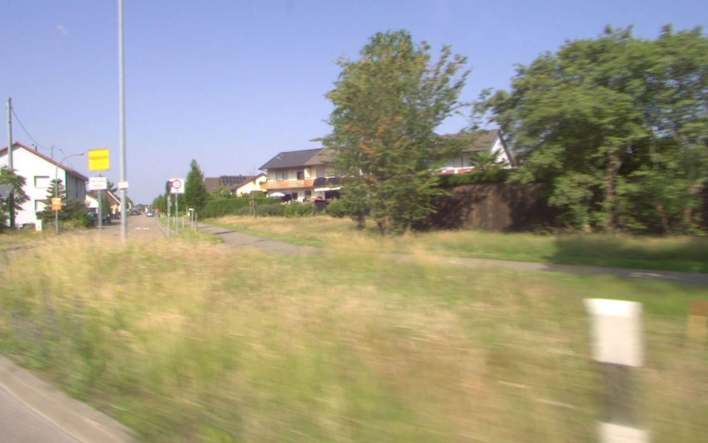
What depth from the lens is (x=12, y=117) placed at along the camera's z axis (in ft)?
109

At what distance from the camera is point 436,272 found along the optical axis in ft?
25.0

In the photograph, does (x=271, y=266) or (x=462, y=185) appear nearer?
(x=271, y=266)

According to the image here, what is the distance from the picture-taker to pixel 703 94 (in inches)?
565

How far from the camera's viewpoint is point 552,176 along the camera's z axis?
17884mm

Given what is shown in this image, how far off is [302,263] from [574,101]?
10461mm

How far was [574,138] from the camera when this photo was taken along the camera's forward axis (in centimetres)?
1542

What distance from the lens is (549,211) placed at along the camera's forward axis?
2045 cm

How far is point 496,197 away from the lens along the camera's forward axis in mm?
21585

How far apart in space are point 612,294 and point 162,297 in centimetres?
606

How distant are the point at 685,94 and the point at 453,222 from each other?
10171 millimetres

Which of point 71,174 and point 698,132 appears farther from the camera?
point 71,174

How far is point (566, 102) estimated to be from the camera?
608 inches

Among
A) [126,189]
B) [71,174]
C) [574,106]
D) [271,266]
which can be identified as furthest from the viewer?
[71,174]

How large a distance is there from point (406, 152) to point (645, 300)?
39.4 feet

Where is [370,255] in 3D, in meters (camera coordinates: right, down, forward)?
(0.35, 0.70, 9.87)

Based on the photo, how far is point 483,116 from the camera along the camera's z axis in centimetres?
1864

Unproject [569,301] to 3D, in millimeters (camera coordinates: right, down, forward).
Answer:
(2766, 982, 6034)

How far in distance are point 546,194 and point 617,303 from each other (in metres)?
12.5

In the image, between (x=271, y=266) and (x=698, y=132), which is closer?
(x=271, y=266)

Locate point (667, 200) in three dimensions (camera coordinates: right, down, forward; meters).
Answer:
(9.98, -0.64, 15.03)

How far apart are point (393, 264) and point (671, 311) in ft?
14.3

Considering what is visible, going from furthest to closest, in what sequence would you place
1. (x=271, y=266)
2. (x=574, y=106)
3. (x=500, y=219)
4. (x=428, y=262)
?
(x=500, y=219) > (x=574, y=106) > (x=271, y=266) > (x=428, y=262)
